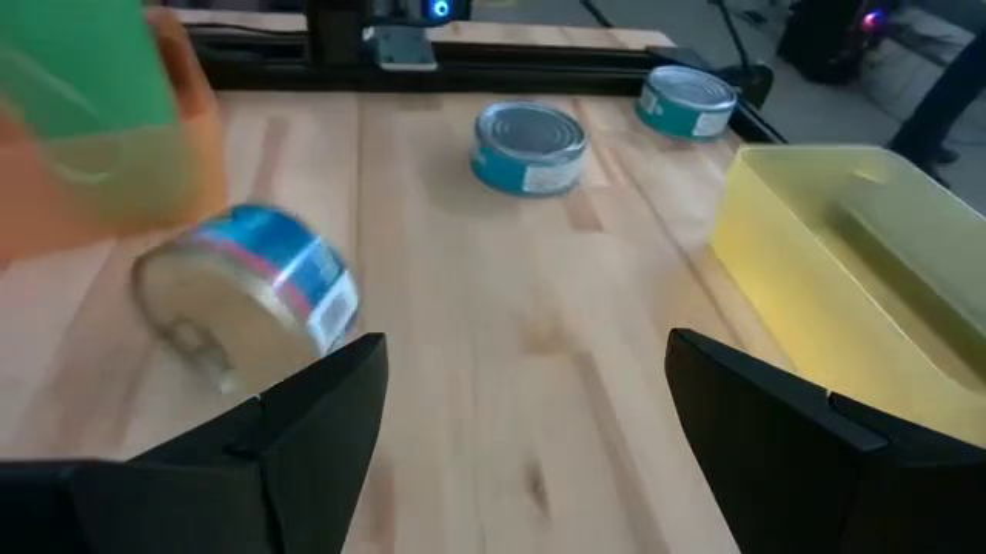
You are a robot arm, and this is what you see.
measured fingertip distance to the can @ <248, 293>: 12 cm
